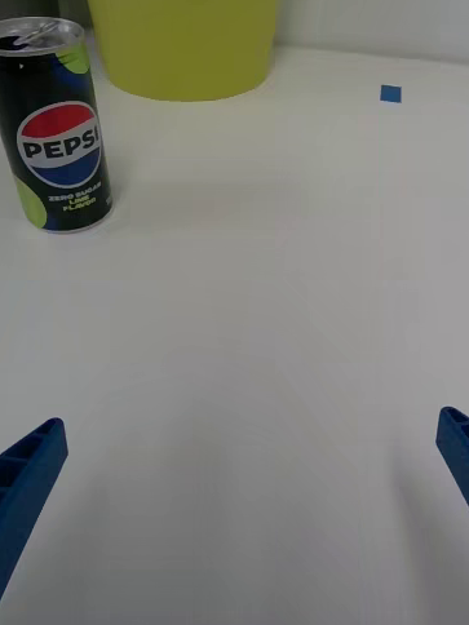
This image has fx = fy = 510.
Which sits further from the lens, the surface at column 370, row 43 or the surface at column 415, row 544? surface at column 370, row 43
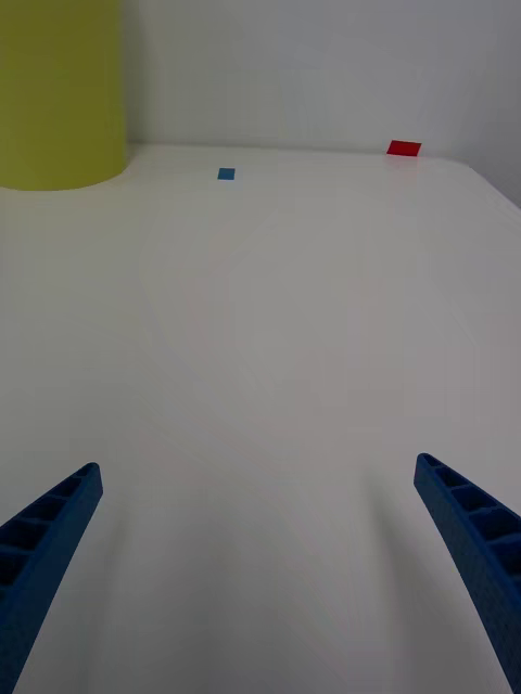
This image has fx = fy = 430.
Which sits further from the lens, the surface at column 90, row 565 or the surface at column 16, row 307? surface at column 16, row 307
